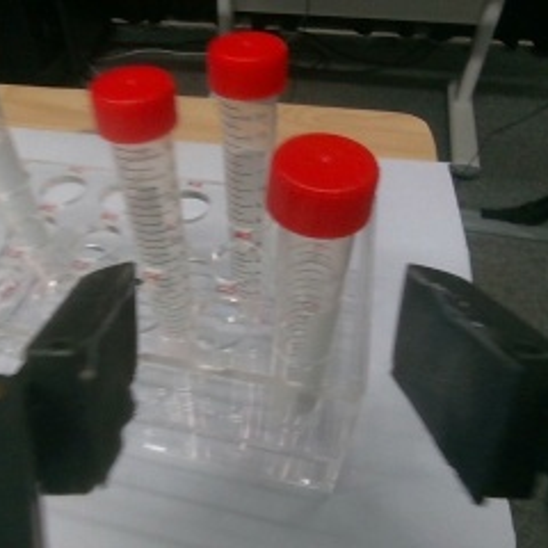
[request] Always grabbing the rightmost remaining item in view, which of the red cap at pixel (325, 172) or the red-capped test tube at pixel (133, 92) gets picked second?
[reply] the red-capped test tube
[request] Suppose a bug flipped the camera feed horizontally. Would the red-capped test tube then show up to the right or left of the red cap at pixel (325, 172)?
[reply] right
